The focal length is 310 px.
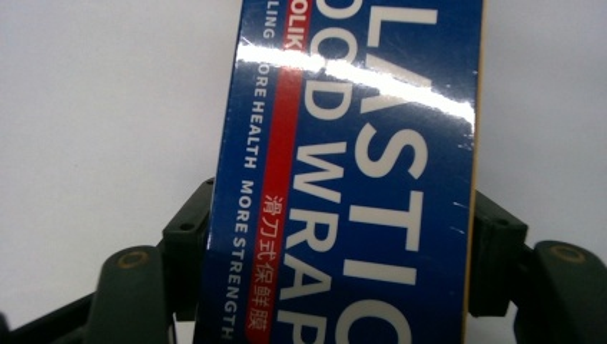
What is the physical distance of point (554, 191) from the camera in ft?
0.38

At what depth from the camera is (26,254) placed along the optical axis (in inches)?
4.99

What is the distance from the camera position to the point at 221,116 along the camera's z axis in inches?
5.01

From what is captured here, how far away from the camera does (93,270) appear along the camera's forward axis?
0.12 meters

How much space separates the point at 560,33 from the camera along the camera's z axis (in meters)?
0.12

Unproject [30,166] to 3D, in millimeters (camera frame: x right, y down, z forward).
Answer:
(-115, -2, 130)

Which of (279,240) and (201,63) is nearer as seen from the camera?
(279,240)

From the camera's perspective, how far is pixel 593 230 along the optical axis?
0.12 metres

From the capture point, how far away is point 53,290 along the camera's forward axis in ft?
0.41

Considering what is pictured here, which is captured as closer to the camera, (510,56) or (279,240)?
(279,240)

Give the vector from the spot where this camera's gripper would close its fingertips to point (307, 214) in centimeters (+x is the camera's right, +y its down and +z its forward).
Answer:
(-0.8, 0.1, -5.5)

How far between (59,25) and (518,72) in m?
0.20

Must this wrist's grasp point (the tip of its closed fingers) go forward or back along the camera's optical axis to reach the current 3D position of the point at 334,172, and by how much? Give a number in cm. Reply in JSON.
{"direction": "back", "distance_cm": 5.5}

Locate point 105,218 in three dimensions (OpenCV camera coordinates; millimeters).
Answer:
(-81, 19, 126)

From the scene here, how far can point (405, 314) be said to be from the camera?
0.05m

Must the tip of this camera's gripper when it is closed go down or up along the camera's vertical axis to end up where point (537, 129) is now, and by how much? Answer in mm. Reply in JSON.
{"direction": "up", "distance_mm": 23}

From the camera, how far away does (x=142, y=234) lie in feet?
0.41

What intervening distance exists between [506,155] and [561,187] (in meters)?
0.02

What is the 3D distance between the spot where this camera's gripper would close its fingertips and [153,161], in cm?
7.2

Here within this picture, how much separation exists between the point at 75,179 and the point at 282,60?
0.12m

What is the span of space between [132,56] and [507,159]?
0.521 feet

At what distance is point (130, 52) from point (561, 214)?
7.26 inches

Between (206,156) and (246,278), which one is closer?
(246,278)

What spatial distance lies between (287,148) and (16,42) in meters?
0.15

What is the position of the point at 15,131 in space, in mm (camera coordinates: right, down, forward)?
(-123, -17, 133)
